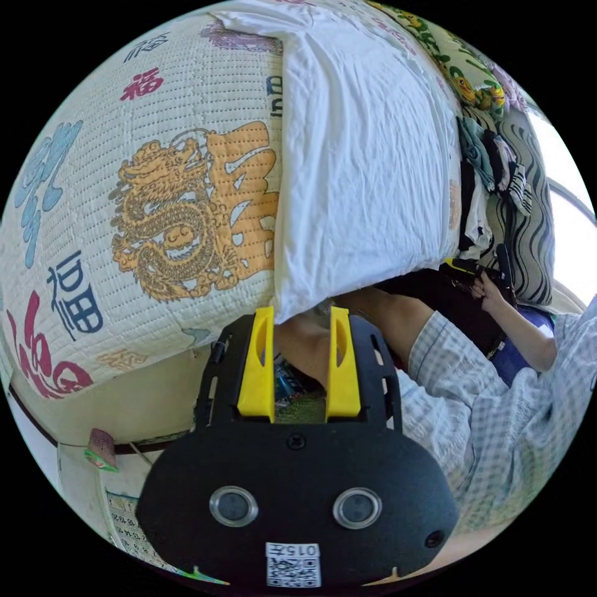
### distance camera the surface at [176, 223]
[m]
0.107

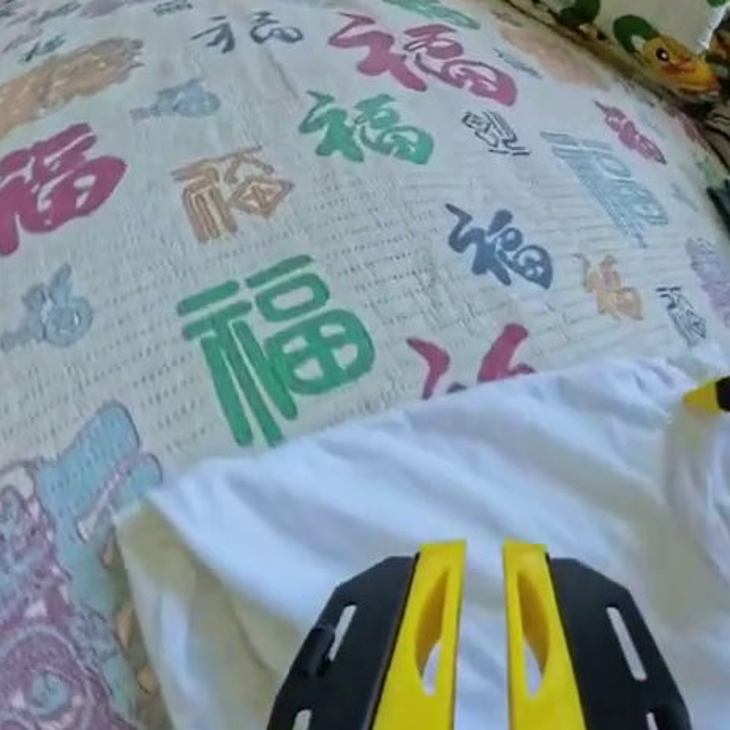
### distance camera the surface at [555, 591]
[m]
0.081

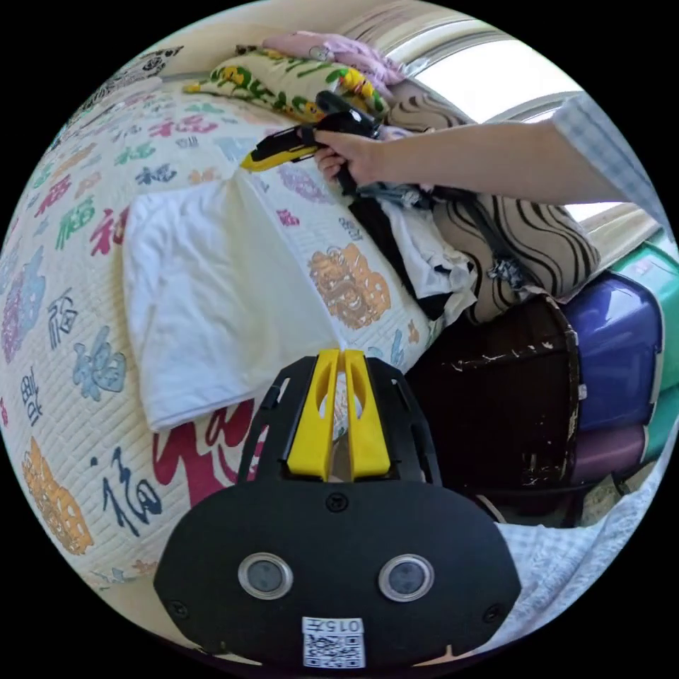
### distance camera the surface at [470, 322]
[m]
0.574

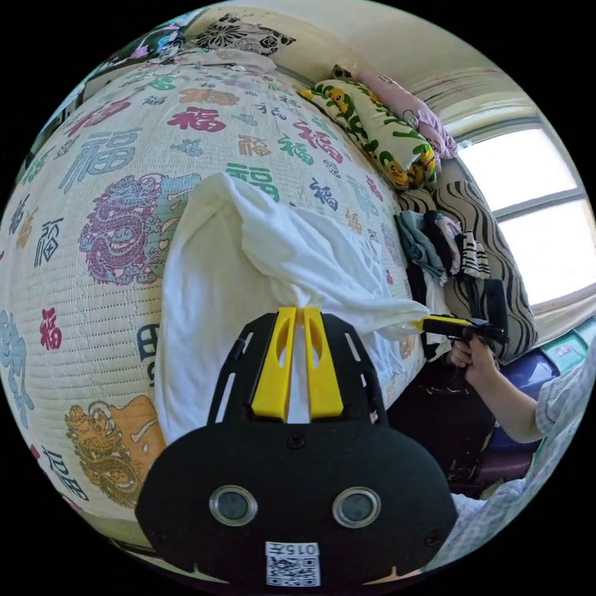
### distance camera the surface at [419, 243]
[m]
0.516

